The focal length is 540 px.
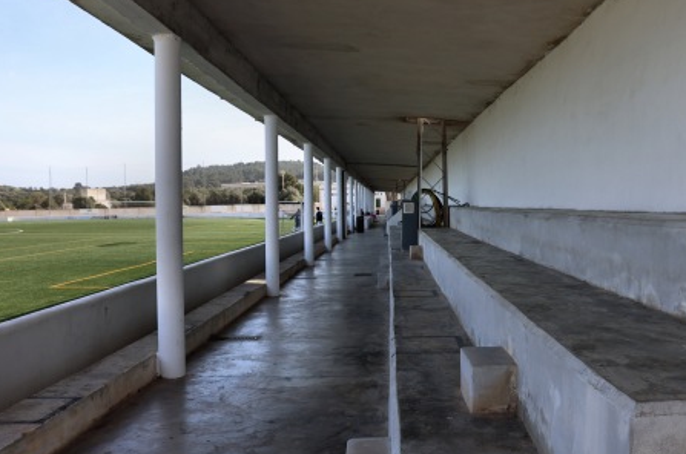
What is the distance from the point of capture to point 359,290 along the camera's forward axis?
1309cm

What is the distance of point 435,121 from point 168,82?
9.08 meters

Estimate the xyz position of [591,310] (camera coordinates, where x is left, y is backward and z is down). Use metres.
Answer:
(-1.71, -3.65, 0.58)

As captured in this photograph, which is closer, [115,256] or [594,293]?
[594,293]

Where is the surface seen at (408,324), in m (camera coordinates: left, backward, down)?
(-0.76, -6.18, 1.11)

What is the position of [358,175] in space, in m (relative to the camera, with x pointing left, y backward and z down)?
(-1.08, -37.02, -3.53)

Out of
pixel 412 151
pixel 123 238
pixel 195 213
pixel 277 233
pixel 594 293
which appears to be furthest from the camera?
pixel 195 213

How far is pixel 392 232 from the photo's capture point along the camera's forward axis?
22.2 meters

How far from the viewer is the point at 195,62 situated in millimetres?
7154

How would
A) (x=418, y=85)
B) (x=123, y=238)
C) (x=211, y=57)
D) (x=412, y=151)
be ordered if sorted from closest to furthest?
(x=211, y=57), (x=418, y=85), (x=412, y=151), (x=123, y=238)

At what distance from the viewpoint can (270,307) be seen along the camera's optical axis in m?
11.3

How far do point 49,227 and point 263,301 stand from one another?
137ft

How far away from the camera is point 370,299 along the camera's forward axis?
11.9 metres

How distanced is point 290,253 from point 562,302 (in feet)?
52.4

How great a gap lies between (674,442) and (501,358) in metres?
1.61

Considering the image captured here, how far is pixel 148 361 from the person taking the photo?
6.60m

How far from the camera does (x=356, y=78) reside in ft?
31.9

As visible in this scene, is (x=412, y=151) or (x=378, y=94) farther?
(x=412, y=151)

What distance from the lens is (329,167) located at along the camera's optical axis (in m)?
23.0

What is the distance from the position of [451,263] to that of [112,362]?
14.0ft

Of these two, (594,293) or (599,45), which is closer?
(594,293)

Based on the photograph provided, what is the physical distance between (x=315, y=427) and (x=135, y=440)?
161 centimetres

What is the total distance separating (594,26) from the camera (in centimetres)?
594
